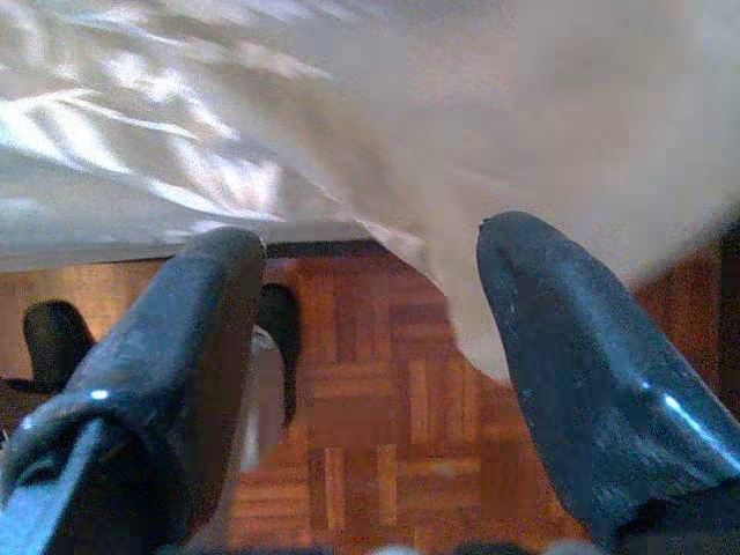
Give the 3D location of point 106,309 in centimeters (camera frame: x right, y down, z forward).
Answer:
(-38.9, 5.4, 68.8)

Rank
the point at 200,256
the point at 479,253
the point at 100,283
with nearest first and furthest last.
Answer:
the point at 200,256
the point at 479,253
the point at 100,283

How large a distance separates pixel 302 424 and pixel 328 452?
6.2cm

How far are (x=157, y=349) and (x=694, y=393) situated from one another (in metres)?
0.066

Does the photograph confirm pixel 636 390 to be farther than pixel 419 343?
No

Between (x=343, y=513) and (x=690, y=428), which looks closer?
(x=690, y=428)

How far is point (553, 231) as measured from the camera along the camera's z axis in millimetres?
81

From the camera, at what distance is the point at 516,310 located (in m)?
0.081

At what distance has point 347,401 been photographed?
2.373ft

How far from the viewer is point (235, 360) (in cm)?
7.7

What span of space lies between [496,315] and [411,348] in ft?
2.080

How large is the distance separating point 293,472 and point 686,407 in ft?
2.491

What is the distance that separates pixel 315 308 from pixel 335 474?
0.270 m

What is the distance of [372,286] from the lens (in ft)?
2.315

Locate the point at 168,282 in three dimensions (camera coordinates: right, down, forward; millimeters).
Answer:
(-30, 1, 69)

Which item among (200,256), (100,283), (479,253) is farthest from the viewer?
(100,283)

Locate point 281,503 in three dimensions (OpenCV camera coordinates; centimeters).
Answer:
(-13.8, 36.8, 73.6)

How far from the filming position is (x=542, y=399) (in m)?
0.073

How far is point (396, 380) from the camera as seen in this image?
721 mm

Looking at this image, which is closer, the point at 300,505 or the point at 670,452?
the point at 670,452

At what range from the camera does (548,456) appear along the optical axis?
7.2 centimetres

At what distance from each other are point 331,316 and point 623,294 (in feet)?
2.149

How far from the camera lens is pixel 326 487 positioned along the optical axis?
73.5 cm
